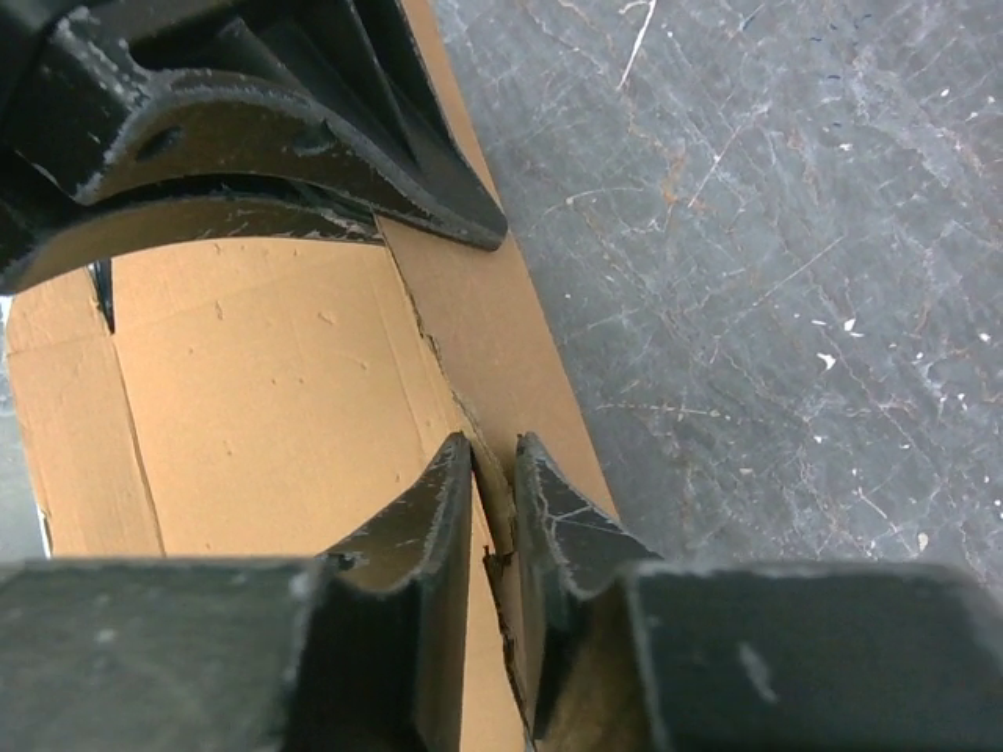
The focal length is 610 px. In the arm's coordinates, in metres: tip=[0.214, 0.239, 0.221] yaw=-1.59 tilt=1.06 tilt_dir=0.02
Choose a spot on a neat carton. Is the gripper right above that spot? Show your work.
Neat carton: pixel (276, 384)
Where the gripper would land: (493, 447)
Gap right in the picture ≈ -0.145 m
Gap up in the picture ≈ 0.049 m
Picture right, in the arm's axes = (cos(yaw), sin(yaw)) = (cos(-1.59), sin(-1.59)) = (-0.019, -1.000)
Picture up, in the arm's axes = (-sin(yaw), cos(yaw)) = (1.000, -0.019)
Move = gap right × picture right + gap up × picture up = -0.145 × (-0.019, -1.000) + 0.049 × (1.000, -0.019) = (0.052, 0.144) m
New position = tip + move = (0.214, 0.239) + (0.052, 0.144) = (0.266, 0.383) m
Distance to move = √(0.052² + 0.144²) = 0.153 m
Lined up (within 0.02 m)? 0.153 ≥ 0.02, so no
